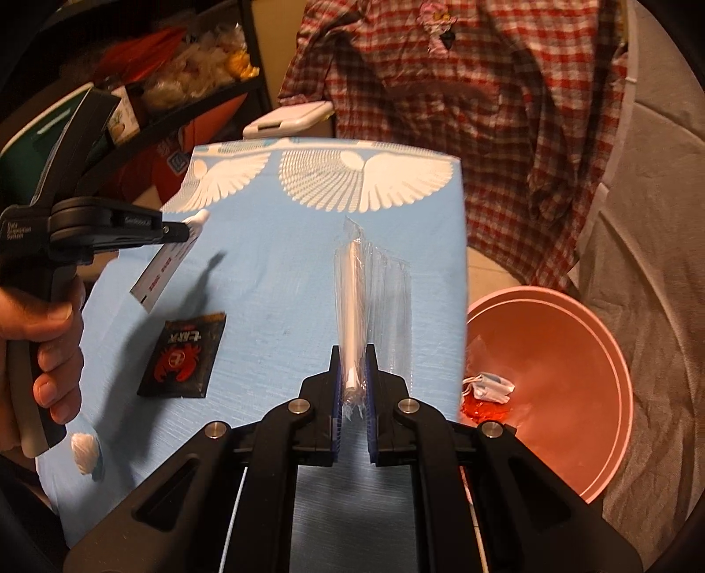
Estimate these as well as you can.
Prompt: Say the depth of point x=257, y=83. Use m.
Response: Roughly 0.601 metres.

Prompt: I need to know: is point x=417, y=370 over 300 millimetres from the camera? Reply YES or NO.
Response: NO.

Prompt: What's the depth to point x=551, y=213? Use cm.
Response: Roughly 39.4 centimetres.

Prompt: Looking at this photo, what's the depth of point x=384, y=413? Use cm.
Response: Roughly 7.6 centimetres.

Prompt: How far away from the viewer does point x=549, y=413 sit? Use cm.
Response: Roughly 29.4 centimetres.

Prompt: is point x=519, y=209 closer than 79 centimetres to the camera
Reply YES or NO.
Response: YES.

